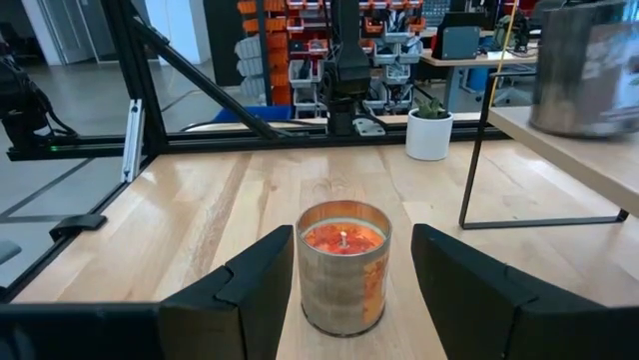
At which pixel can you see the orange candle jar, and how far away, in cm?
(x=342, y=265), 22.6 cm

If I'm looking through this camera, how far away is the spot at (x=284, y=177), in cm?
Close to 52.0 cm.

